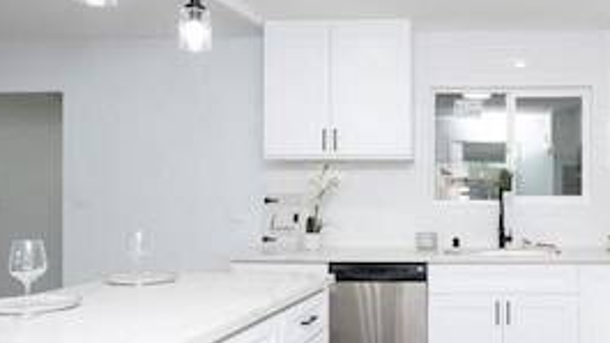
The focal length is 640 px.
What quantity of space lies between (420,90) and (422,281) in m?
1.43

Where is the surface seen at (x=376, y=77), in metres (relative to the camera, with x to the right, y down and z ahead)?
(0.49, -0.61, 4.20)

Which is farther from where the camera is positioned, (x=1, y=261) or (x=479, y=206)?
(x=1, y=261)

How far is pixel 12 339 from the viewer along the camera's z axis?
1682 millimetres

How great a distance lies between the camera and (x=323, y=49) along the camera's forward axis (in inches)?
170

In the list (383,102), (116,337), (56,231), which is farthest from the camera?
(56,231)

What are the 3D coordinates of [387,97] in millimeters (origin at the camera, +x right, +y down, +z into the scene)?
(558, -477, 4169)

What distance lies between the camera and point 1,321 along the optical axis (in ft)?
6.31

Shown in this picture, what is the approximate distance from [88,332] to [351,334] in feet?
7.92

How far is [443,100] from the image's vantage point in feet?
14.8

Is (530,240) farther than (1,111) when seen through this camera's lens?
No

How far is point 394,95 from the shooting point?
4.15m

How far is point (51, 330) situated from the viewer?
70.2 inches

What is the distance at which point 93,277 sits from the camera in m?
5.28

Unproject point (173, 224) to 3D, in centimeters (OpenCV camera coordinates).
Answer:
(-89, 40, 504)

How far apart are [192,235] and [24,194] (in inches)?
115

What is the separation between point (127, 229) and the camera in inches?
203

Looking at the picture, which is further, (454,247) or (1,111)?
(1,111)

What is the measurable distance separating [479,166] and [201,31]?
96.2 inches

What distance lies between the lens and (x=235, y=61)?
491cm

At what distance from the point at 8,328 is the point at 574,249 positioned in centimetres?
339

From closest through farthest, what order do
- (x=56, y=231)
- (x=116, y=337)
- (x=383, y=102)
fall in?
(x=116, y=337) < (x=383, y=102) < (x=56, y=231)

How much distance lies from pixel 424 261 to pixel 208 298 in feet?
6.15
